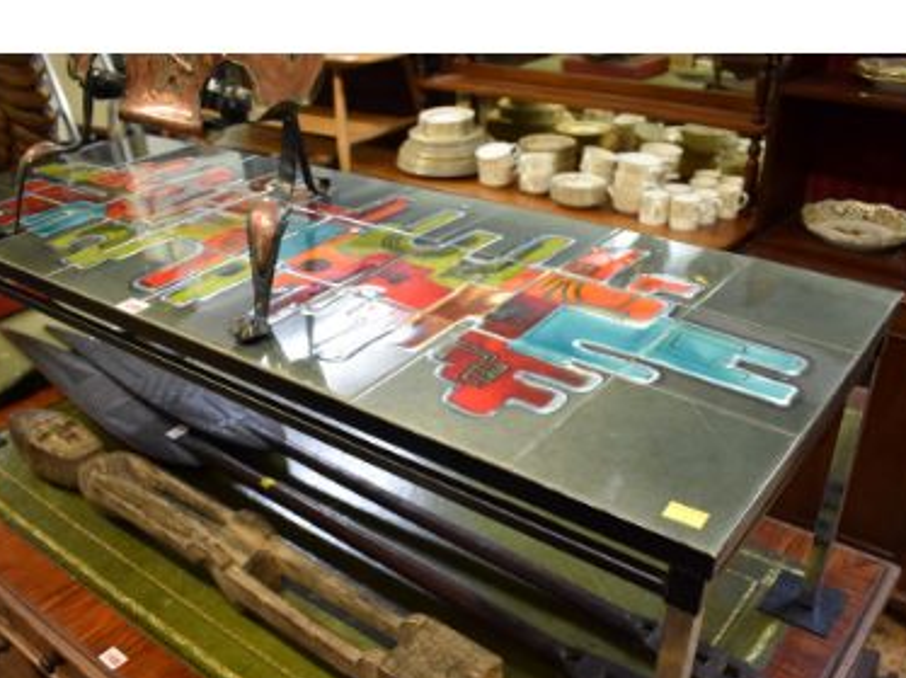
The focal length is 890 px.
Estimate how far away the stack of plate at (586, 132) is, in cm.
244.9
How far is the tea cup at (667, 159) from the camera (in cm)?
228.1
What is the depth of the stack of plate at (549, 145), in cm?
234.8
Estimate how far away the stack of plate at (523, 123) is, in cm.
259.7
